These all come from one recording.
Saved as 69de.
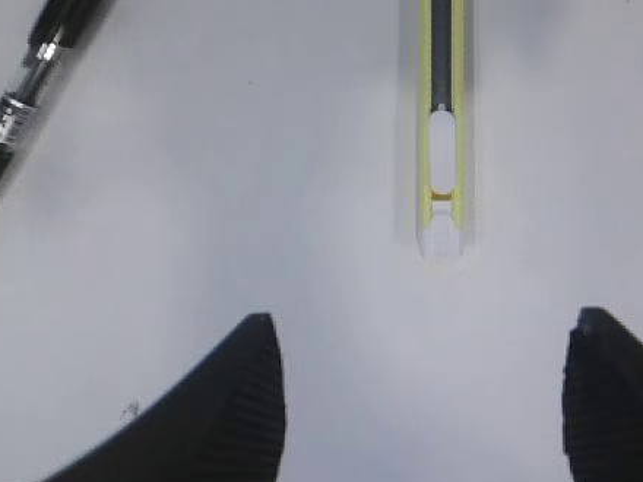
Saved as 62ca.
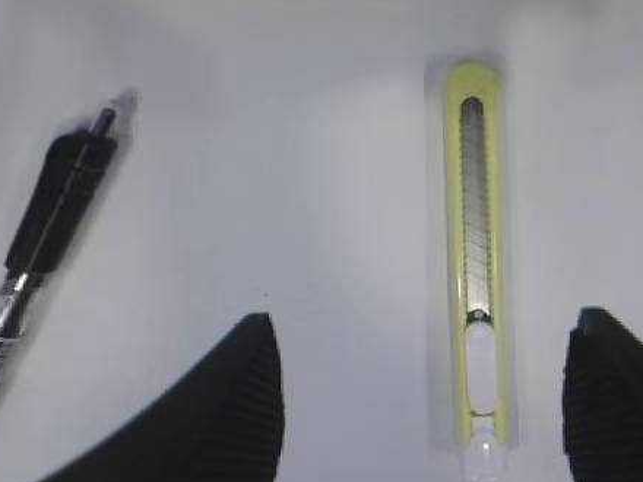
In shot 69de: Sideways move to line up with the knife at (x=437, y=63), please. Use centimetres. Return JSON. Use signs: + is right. {"right_cm": 0.9}
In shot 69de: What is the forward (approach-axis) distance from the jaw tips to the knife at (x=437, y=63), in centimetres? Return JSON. {"value_cm": 13.2}
